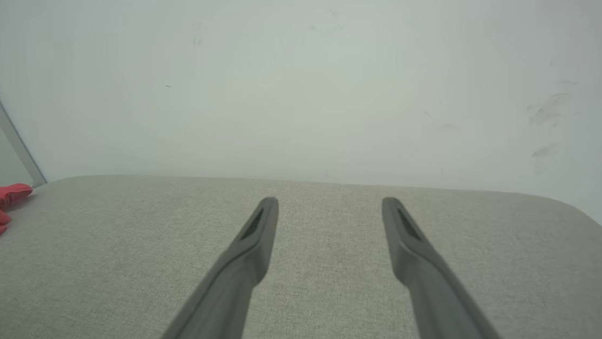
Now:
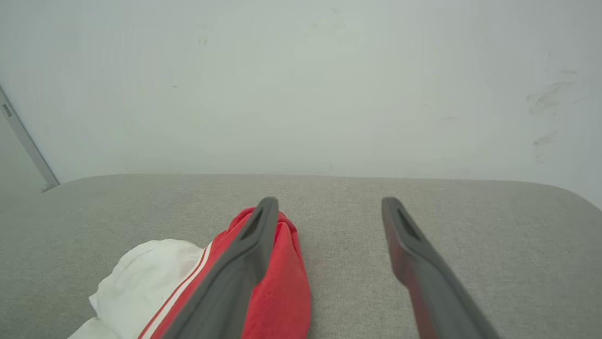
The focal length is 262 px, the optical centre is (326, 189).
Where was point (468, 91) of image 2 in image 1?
[467, 100]
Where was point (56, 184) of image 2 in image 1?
[43, 182]
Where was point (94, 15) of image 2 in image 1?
[86, 10]
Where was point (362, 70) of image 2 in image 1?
[361, 75]
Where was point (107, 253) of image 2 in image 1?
[87, 259]
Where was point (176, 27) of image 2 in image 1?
[170, 25]
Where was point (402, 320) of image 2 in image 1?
out of view
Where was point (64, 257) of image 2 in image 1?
[41, 263]
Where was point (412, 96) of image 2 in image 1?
[411, 103]
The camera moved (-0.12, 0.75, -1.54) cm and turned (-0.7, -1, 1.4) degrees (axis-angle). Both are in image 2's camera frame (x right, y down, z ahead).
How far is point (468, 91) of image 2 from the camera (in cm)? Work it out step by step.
In image 1: (467, 100)
Lens distortion: small
Corrected for the turn = (467, 100) rotated by (0.7, 1, -1.4) degrees = (471, 92)
Shift in x = 471 - 468 = 3 px, too small to triangulate
Estimated depth ~ 53.7 cm
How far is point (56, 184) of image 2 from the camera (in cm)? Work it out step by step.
In image 1: (43, 182)
Lens distortion: too large to triangulate
Estimated depth ~ 87.4 cm
